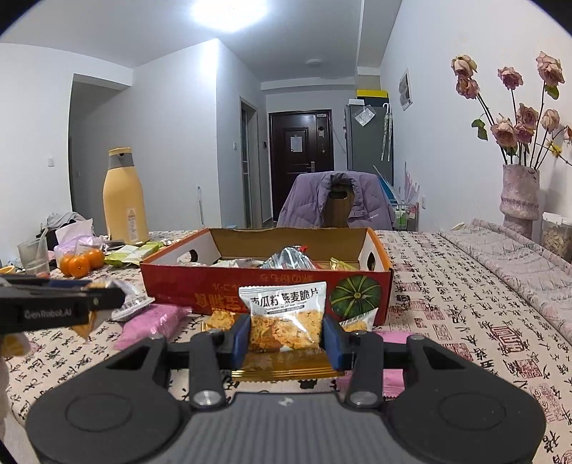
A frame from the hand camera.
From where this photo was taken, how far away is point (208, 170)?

2.80 m

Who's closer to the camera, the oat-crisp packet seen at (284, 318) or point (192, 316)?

the oat-crisp packet seen at (284, 318)

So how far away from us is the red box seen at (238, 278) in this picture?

0.30 m

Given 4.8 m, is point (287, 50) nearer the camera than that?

yes

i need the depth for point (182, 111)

2.62 m

